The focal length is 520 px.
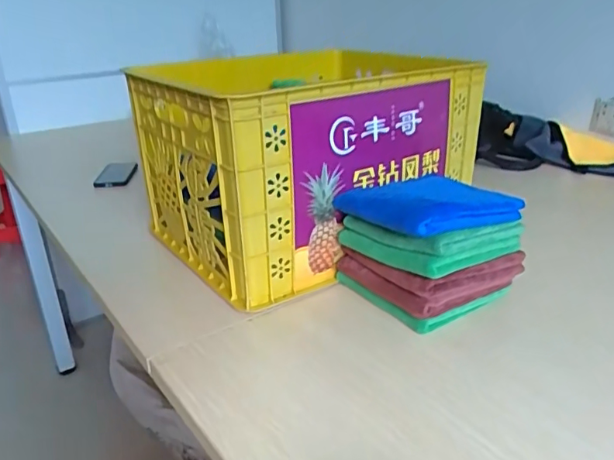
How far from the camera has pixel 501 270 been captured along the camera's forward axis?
666mm

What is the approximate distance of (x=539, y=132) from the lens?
1.485m

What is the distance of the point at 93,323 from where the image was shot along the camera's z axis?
6.798ft

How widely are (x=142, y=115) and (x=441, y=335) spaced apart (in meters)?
0.587

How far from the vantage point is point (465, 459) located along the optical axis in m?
0.463

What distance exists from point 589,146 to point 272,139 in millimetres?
1145

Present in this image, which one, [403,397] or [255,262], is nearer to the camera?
[403,397]

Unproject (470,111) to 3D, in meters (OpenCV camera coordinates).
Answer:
(0.273, -0.198, 0.873)

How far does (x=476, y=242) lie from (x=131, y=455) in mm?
1188

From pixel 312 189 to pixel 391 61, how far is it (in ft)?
1.818

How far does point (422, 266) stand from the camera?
1.961ft

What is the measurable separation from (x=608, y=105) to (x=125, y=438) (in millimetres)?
1604

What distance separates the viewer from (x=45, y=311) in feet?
6.530

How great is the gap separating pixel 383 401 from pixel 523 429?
0.439 ft

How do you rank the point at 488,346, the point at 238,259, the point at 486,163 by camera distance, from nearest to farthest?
the point at 488,346 < the point at 238,259 < the point at 486,163

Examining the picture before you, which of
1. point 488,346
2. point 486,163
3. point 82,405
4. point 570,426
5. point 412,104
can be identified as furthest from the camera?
point 82,405

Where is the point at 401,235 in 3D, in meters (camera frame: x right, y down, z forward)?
(0.112, 0.007, 0.622)

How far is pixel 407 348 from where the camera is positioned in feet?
2.016

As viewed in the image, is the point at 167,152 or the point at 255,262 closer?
the point at 255,262

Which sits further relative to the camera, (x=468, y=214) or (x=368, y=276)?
(x=368, y=276)

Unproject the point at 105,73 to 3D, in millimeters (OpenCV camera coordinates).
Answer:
(-803, -624, 2073)

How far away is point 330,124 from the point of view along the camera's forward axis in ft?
2.240

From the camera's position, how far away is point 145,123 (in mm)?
886
